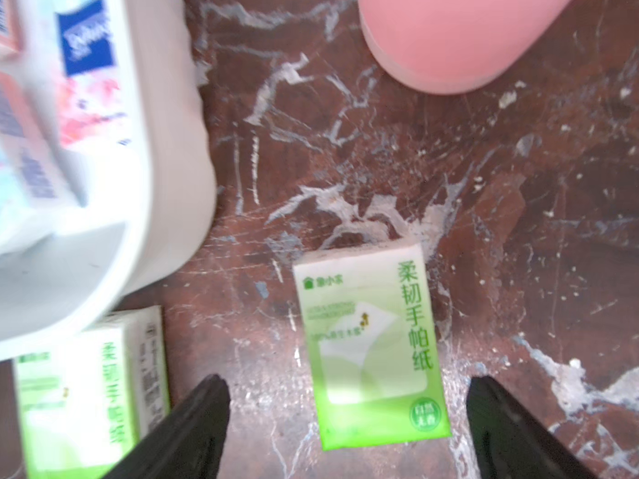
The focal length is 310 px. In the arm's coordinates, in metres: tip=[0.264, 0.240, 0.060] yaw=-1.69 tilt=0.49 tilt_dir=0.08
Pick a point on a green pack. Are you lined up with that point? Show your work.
Green pack: pixel (365, 294)
Where the gripper would land: (356, 350)
Gap right in the image ≈ 0.003 m
Gap up in the image ≈ 0.020 m
Image right, in the arm's axes = (cos(yaw), sin(yaw)) = (cos(-1.69), sin(-1.69)) = (-0.119, -0.993)
Image up, in the arm's axes = (-sin(yaw), cos(yaw)) = (0.993, -0.119)
Move = gap right × image right + gap up × image up = 0.003 × (-0.119, -0.993) + 0.020 × (0.993, -0.119) = (0.020, -0.005) m
New position = tip + move = (0.264, 0.240) + (0.020, -0.005) = (0.284, 0.235) m
Length of the move = √(0.020² + (-0.005)²) = 0.021 m
Lined up (within 0.02 m)? 0.021 ≥ 0.02, so no
